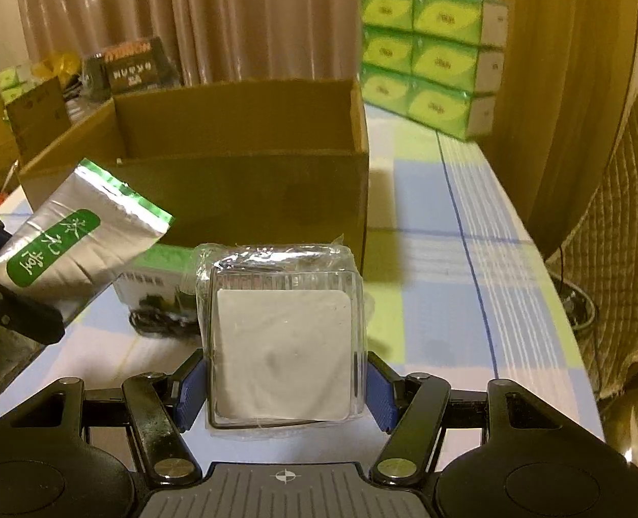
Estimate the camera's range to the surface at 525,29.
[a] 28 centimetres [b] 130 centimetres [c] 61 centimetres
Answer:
c
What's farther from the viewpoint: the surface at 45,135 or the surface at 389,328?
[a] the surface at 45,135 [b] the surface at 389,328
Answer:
a
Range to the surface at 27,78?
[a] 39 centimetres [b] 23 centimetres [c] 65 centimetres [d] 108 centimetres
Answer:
d
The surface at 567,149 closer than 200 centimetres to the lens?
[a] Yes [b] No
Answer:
a
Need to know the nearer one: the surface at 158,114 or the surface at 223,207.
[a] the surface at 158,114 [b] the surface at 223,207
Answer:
b
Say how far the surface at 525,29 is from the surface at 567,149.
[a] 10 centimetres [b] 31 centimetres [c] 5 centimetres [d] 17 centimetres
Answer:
b
